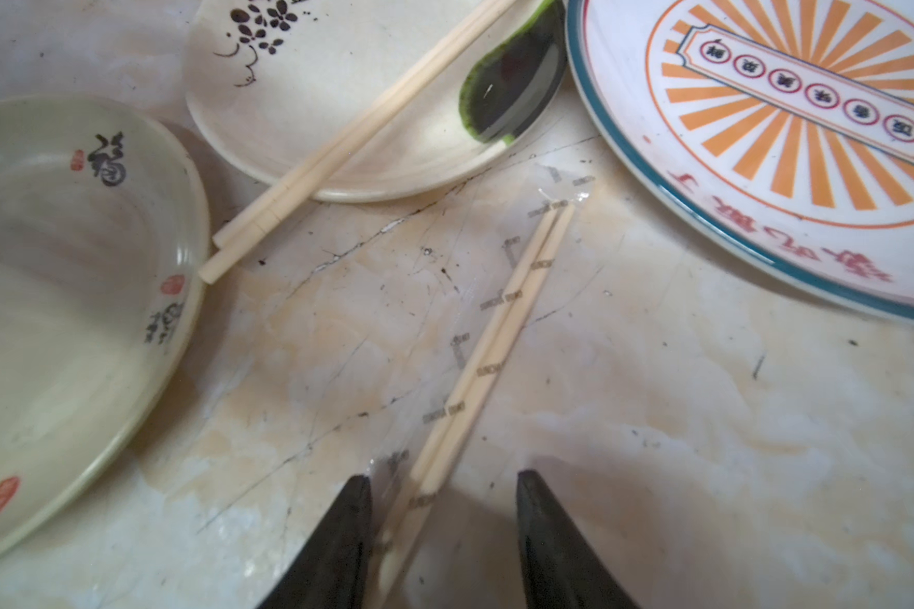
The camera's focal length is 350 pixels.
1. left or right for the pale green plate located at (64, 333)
Left.
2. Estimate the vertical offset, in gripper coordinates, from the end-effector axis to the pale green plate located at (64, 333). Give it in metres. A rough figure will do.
0.03 metres up.
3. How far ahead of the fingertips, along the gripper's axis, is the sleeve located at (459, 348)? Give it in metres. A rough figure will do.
~0.04 metres.
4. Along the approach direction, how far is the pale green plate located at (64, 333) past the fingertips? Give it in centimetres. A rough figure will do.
~4 centimetres.
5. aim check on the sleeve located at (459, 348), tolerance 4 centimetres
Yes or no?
Yes.
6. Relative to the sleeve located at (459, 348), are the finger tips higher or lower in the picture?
Lower.
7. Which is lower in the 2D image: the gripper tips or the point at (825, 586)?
The point at (825, 586).
